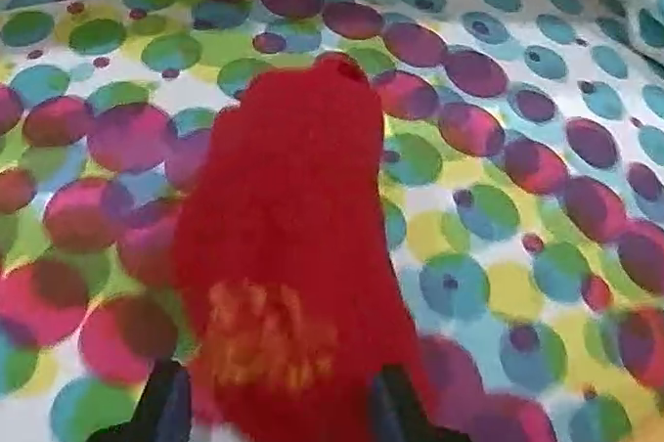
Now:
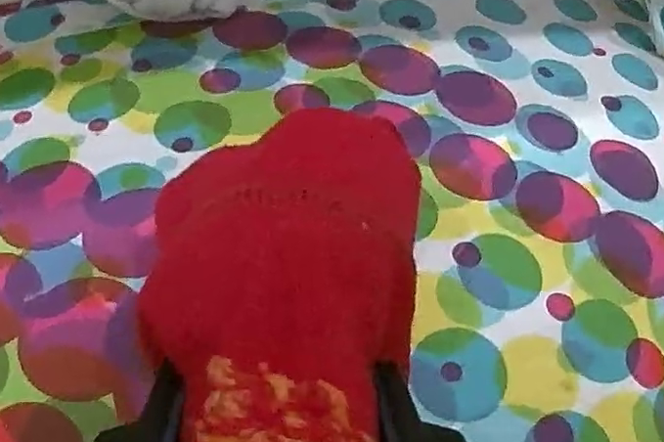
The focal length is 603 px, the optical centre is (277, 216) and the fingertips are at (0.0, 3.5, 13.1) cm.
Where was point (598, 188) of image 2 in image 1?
[569, 156]
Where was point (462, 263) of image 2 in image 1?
[459, 204]
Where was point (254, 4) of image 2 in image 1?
out of view
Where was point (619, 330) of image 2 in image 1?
[577, 265]
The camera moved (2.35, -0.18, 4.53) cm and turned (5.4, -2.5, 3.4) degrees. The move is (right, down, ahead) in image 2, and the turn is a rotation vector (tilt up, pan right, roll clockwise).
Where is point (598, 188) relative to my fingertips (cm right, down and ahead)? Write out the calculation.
Match in image 1: (569, 156)
Lens distortion: too large to triangulate
Depth by eye ≈ 17.4 cm
Right of the camera ≈ 10.3 cm
Down from the camera ≈ -0.9 cm
From the fingertips = (right, down, depth) - fingertips = (10.3, -0.9, 17.4) - (0.0, 3.5, 13.1) = (10.3, -4.4, 4.3) cm
Between the fingers? no
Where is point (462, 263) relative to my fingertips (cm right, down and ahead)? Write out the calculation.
Match in image 1: (459, 204)
Lens distortion: too large to triangulate
Depth by eye ≈ 15.5 cm
Right of the camera ≈ 4.9 cm
Down from the camera ≈ 1.3 cm
From the fingertips = (right, down, depth) - fingertips = (4.9, 1.3, 15.5) - (0.0, 3.5, 13.1) = (4.9, -2.2, 2.4) cm
Between the fingers? no
